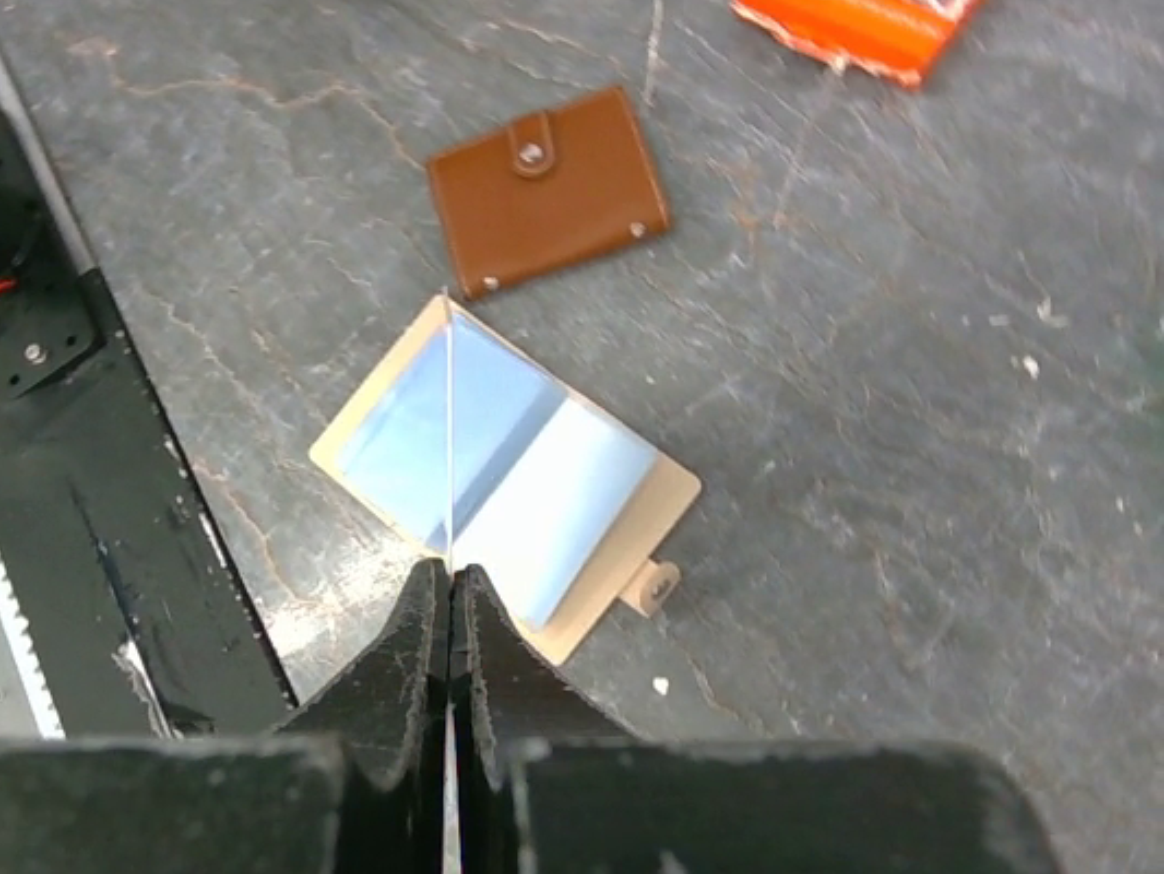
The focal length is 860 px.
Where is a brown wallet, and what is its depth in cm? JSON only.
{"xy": [555, 191], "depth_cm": 40.8}
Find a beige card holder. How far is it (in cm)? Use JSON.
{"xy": [619, 573], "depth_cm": 37.4}
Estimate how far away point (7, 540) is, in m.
0.461
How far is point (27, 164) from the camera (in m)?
0.515
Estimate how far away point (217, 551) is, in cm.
43.0
